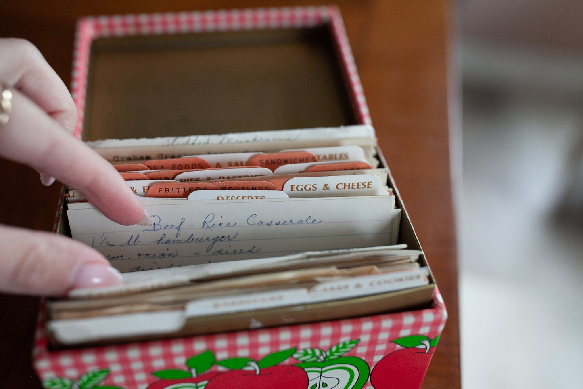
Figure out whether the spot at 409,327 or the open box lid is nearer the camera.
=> The spot at 409,327
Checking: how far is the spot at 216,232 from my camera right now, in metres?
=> 0.214 m
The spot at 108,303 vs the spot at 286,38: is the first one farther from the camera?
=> Nope
